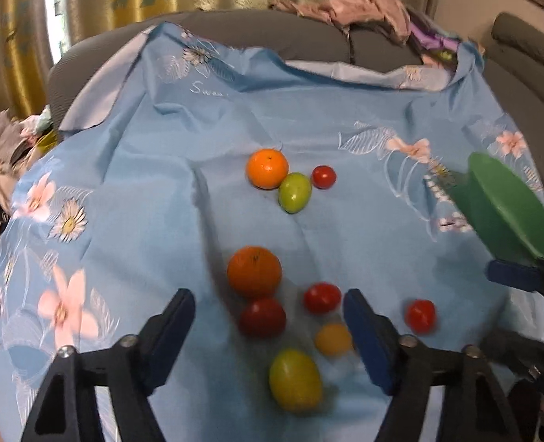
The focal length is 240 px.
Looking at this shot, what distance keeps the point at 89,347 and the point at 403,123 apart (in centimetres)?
57.5

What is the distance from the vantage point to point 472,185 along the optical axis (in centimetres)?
18.7

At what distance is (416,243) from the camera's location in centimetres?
22.1

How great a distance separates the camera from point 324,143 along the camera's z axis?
0.283m

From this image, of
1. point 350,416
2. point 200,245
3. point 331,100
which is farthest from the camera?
point 331,100

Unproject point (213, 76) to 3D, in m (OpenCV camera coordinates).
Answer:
(-0.118, -0.295, 0.417)

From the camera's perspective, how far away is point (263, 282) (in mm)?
152

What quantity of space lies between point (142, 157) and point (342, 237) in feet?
0.743

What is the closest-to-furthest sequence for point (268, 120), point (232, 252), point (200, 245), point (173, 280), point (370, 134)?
point (173, 280) → point (200, 245) → point (232, 252) → point (370, 134) → point (268, 120)

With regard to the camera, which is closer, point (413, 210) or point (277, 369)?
point (277, 369)

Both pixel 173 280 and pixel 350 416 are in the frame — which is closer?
pixel 350 416

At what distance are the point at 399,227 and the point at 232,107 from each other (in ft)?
1.039

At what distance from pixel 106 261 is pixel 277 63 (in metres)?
0.474

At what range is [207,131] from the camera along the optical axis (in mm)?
278

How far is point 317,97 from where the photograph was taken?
1.474 feet

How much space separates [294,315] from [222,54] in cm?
45.4

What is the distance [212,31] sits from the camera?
37.5 cm

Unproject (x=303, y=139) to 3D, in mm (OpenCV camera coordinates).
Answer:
(38, -99, 282)

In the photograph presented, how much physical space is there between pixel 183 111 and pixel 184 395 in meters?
0.380

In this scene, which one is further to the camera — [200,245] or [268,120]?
[268,120]

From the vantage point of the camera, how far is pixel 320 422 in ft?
0.360

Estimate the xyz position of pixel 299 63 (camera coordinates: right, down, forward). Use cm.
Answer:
(5.9, -35.1, 45.2)

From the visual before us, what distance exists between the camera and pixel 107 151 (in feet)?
0.915
